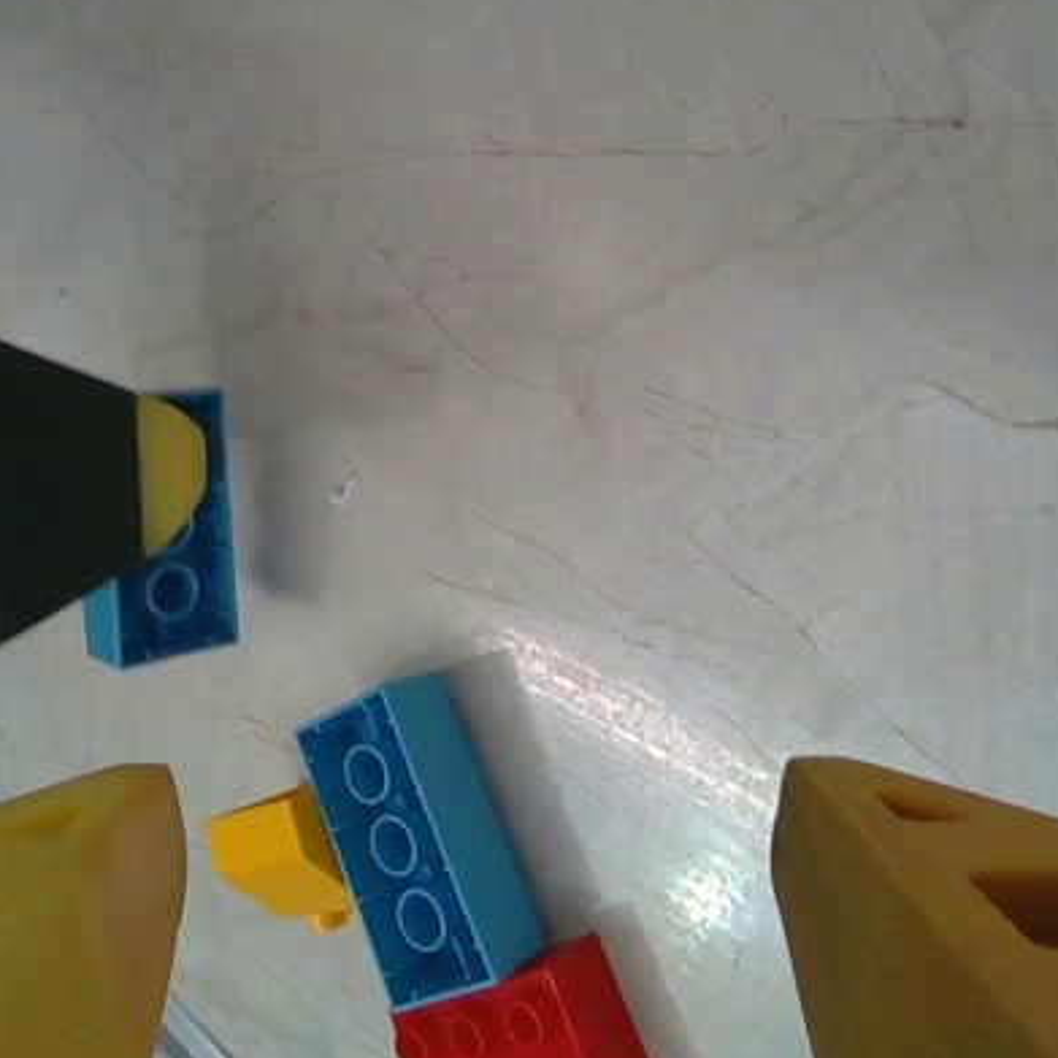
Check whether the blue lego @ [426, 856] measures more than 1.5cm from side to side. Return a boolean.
true

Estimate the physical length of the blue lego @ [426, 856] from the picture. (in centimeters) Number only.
6.3

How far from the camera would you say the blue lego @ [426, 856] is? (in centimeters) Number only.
22.7

